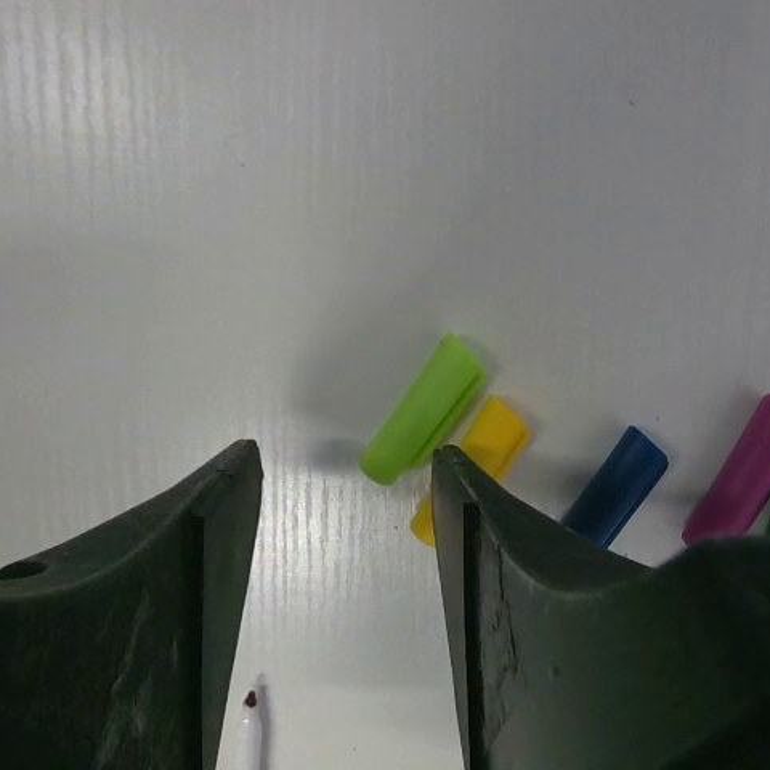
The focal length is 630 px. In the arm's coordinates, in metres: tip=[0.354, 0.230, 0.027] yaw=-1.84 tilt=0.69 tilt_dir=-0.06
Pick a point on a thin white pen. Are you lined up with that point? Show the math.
Thin white pen: at (252, 733)
Spot straight below the gripper: (368, 431)
Gap right in the image ≈ -0.035 m
Gap up in the image ≈ -0.097 m
Image right, in the arm's axes = (cos(yaw), sin(yaw)) = (cos(-1.84), sin(-1.84)) = (-0.266, -0.964)
Image up, in the arm's axes = (-sin(yaw), cos(yaw)) = (0.964, -0.266)
Move = gap right × image right + gap up × image up = -0.035 × (-0.266, -0.964) + (-0.097) × (0.964, -0.266) = (-0.084, 0.060) m
Target = tip + move = (0.354, 0.230) + (-0.084, 0.060) = (0.270, 0.290) m
Length of the move = √((-0.084)² + 0.060²) = 0.103 m
Lined up (within 0.02 m)? 0.103 ≥ 0.02, so no
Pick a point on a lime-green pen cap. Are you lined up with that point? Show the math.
Lime-green pen cap: at (451, 377)
Spot straight below the gripper: (368, 431)
Gap right in the image ≈ 0.021 m
Gap up in the image ≈ 0.016 m
Image right, in the arm's axes = (cos(yaw), sin(yaw)) = (cos(-1.84), sin(-1.84)) = (-0.266, -0.964)
Image up, in the arm's axes = (-sin(yaw), cos(yaw)) = (0.964, -0.266)
Move = gap right × image right + gap up × image up = 0.021 × (-0.266, -0.964) + 0.016 × (0.964, -0.266) = (0.010, -0.025) m
Target = tip + move = (0.354, 0.230) + (0.010, -0.025) = (0.364, 0.205) m
Length of the move = √(0.010² + (-0.025)²) = 0.027 m
Lined up (within 0.02 m)? 0.027 ≥ 0.02, so no
